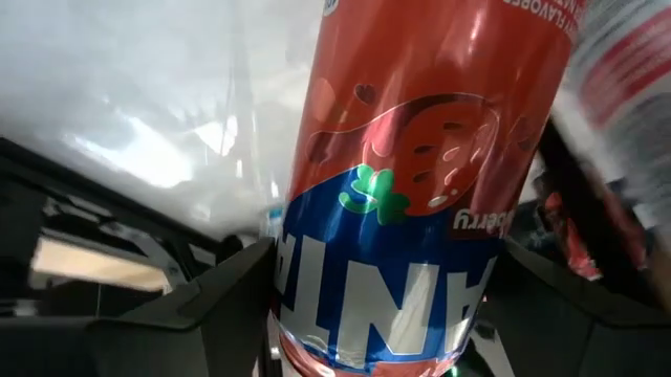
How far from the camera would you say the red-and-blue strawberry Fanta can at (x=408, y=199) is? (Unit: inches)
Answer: 2.7
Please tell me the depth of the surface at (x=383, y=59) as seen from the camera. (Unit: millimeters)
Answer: 66
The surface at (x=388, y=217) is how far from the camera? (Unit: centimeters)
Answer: 7.0
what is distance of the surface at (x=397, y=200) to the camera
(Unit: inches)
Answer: 2.7
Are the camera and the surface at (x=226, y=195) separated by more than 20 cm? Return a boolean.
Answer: True
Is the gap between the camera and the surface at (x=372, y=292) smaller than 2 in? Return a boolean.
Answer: False
